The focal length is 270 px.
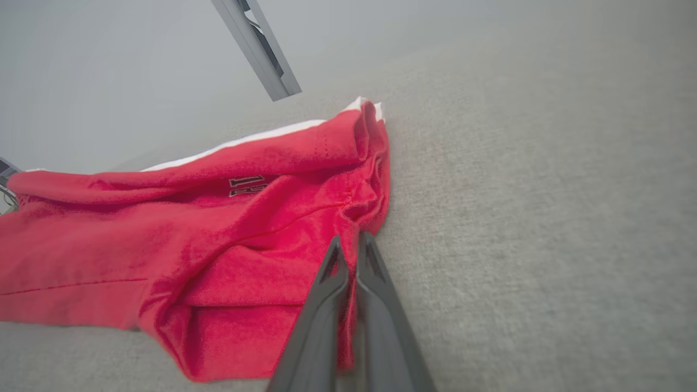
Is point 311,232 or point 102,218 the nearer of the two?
point 311,232

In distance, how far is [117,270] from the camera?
124mm

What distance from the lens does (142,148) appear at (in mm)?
726

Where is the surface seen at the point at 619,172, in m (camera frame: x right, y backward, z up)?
(0.096, -0.090, 0.016)

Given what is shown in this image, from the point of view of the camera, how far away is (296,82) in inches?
22.48

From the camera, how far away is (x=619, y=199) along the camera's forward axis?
84mm

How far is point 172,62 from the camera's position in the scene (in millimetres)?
544

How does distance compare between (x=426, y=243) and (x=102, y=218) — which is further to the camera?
(x=102, y=218)

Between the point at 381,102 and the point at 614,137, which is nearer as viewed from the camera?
the point at 614,137

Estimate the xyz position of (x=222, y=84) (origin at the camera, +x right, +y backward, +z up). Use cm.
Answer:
(-26.7, -57.1, 29.2)

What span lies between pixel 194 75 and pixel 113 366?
0.619 metres

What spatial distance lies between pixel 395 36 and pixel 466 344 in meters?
0.545

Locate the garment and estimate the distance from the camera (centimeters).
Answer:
(179, 240), 11.9 centimeters

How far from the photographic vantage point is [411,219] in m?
0.108

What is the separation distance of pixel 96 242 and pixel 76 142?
0.909 m

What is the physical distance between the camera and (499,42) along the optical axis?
0.612 feet

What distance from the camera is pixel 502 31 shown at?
0.201 meters
